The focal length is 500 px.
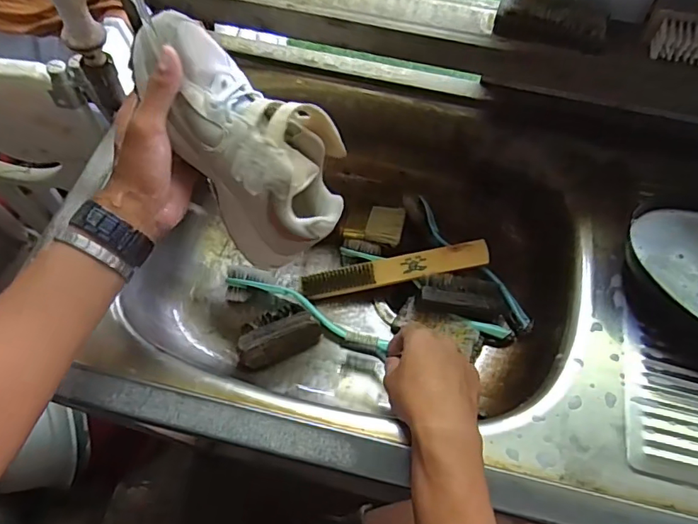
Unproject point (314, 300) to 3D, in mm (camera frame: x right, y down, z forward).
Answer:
(-43, 48, 613)

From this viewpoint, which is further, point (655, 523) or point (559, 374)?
point (559, 374)

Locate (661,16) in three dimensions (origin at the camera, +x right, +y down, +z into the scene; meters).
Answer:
(0.290, -0.227, 0.454)

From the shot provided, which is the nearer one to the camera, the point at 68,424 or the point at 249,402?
the point at 249,402

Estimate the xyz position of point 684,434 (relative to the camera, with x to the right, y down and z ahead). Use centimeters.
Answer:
(28.9, 14.9, 41.2)

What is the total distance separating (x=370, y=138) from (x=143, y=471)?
826 millimetres

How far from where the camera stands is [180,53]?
1.312ft

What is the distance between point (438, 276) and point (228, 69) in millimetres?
309

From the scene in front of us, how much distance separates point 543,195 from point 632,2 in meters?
0.201

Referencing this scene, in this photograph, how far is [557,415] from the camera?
425 millimetres

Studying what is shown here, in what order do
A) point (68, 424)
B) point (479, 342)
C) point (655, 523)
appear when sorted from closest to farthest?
point (655, 523) → point (479, 342) → point (68, 424)

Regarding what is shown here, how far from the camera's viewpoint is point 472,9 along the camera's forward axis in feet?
1.659

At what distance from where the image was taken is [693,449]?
40.7 cm

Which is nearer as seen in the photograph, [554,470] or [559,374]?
[554,470]

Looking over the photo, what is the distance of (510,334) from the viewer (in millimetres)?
565

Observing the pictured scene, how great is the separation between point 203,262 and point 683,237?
53.1cm

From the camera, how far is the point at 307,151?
46.3 cm

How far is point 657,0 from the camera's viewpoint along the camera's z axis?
1.525 ft

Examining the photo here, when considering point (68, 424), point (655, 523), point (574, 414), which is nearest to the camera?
point (655, 523)

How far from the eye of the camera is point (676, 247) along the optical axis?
0.474 metres

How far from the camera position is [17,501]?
1.021m

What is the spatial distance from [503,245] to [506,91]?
0.618ft

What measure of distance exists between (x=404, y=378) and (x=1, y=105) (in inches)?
30.86
